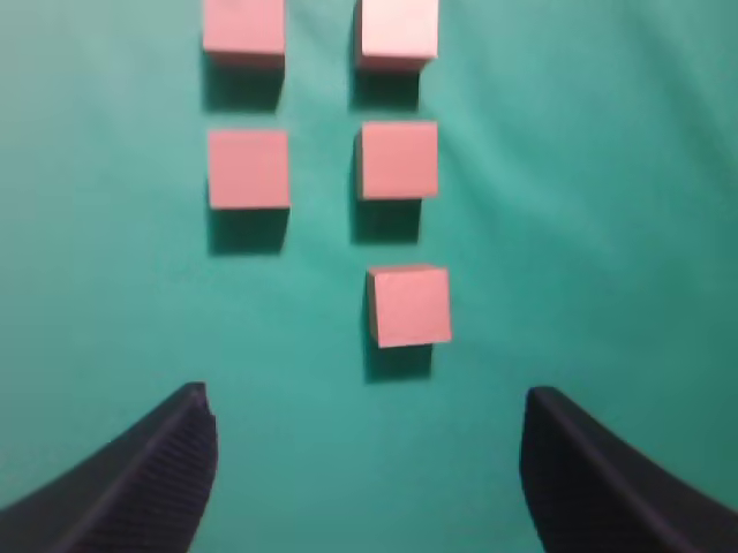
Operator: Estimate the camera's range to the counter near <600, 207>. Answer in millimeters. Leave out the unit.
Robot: 265
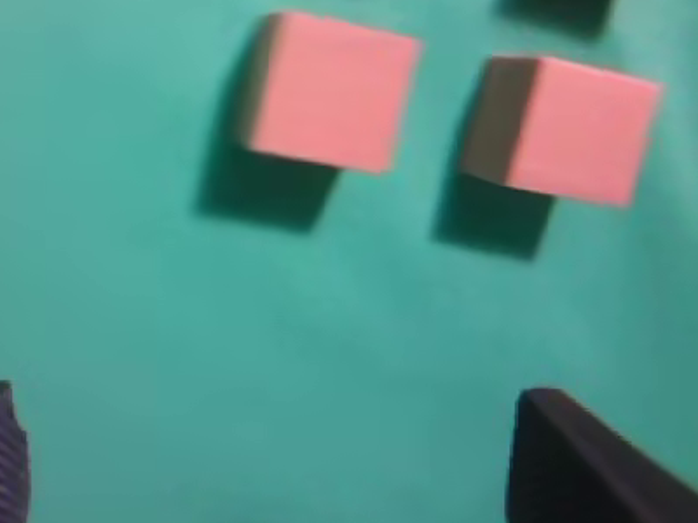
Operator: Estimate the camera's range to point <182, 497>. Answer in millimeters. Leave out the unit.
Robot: 219
